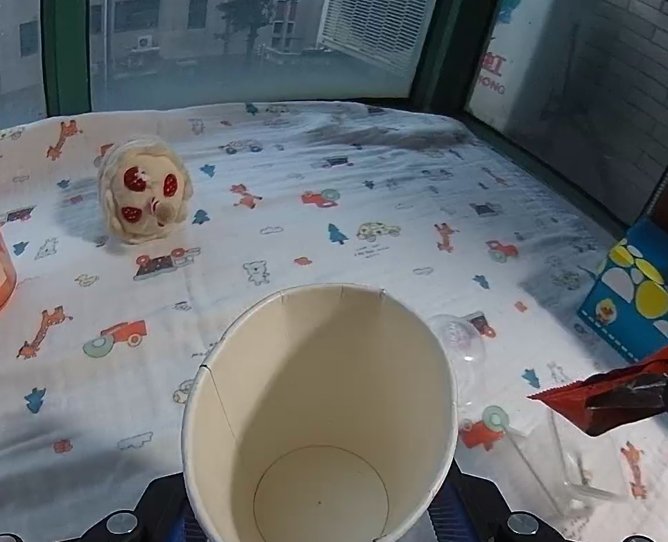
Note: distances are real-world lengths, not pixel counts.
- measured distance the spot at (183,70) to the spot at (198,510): 55.5 centimetres
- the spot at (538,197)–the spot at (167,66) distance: 54.0 centimetres
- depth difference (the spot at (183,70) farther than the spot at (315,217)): 8.1 centimetres
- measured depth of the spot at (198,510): 7.2 centimetres
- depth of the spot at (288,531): 11.4 centimetres
